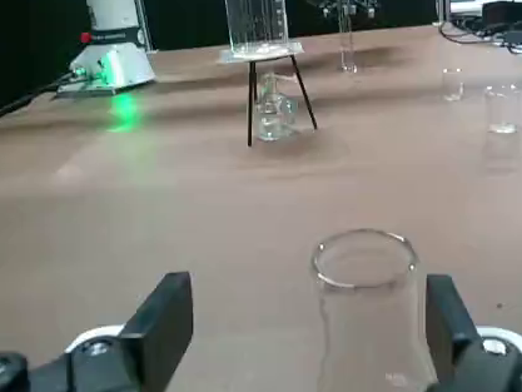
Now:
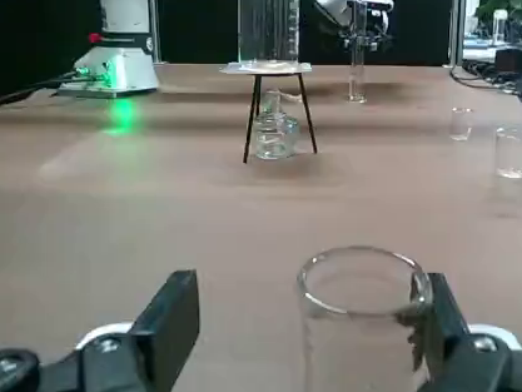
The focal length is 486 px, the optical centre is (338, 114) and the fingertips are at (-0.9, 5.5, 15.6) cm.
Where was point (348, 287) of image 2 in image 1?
[354, 264]
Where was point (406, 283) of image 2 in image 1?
[401, 258]
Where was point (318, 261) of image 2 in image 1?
[326, 247]
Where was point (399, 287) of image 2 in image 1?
[396, 261]
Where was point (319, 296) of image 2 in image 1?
[330, 275]
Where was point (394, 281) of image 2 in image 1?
[391, 256]
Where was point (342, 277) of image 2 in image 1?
[348, 257]
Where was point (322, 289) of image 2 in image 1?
[332, 269]
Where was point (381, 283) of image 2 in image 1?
[380, 258]
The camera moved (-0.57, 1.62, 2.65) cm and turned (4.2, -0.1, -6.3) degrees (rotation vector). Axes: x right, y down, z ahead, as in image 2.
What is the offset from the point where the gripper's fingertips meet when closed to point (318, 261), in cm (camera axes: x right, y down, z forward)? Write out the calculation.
Same point in image 1: (326, 247)
Lens distortion: small
Without the rotation = (326, 247) rotated by (-4.2, 0.1, 6.3) degrees = (310, 284)
Shift in y = 284 - 261 = 23 px
Pixels from centre = 284 - 114 = 170 px
Depth = (focal length × move down - pixels from centre × move ahead) / shift = (486 × 1.62 - 170 × 2.65) / 23 = (787.32 - 450.5) / 23 = 336.82 / 23 = 14.6 cm
Right of the camera = (x - centre x) × depth / focal length = (318 - 338) × 14.6 / 486 = -0.6 cm
Down from the camera = (y - centre y) × depth / focal length = (261 - 114) × 14.6 / 486 = 4.4 cm
From the fingertips = (right, down, depth) - fingertips = (-0.6, 4.4, 14.6) - (-0.9, 5.5, 15.6) = (0.3, -1.1, -1.0) cm
Between the fingers? maybe
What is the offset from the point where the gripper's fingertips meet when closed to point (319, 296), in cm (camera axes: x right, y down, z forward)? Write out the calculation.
Same point in image 1: (330, 275)
Lens distortion: small
Without the rotation = (330, 275) rotated by (-4.2, 0.1, 6.3) degrees = (311, 314)
Shift in y = 314 - 296 = 18 px
Pixels from centre = 314 - 114 = 200 px
Depth = (focal length × move down - pixels from centre × move ahead) / shift = (486 × 1.62 - 200 × 2.65) / 18 = (787.32 - 530) / 18 = 257.32 / 18 = 14.3 cm
Right of the camera = (x - centre x) × depth / focal length = (319 - 338) × 14.3 / 486 = -0.6 cm
Down from the camera = (y - centre y) × depth / focal length = (296 - 114) × 14.3 / 486 = 5.4 cm
From the fingertips = (right, down, depth) - fingertips = (-0.6, 5.4, 14.3) - (-0.9, 5.5, 15.6) = (0.3, -0.1, -1.3) cm
Between the fingers? yes
